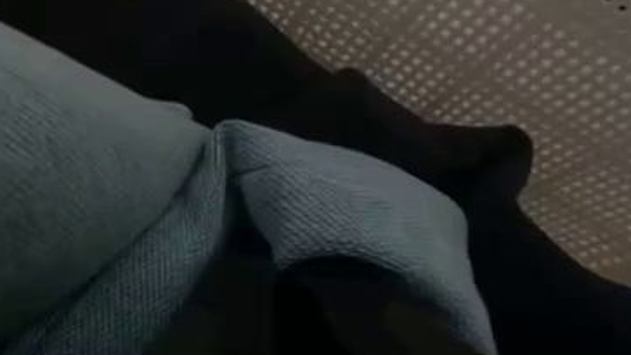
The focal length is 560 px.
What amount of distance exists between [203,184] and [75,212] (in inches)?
1.03

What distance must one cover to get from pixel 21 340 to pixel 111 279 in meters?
0.017

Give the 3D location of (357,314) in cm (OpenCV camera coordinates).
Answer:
(0.5, 1.7, 7.3)

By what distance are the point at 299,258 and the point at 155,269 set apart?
0.086 ft

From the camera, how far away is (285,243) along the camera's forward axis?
0.094 m

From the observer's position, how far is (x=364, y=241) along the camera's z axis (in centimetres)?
9.3

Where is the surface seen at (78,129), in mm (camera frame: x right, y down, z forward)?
(-40, -8, 90)

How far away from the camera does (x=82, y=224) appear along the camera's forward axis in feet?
0.291

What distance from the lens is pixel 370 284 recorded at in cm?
8.3

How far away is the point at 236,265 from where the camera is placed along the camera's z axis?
0.283ft

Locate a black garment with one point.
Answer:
(191, 32)

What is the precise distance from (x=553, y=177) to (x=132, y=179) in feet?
0.651

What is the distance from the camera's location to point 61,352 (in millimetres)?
87

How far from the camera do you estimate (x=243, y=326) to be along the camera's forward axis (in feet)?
0.220

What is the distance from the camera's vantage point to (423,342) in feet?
0.219
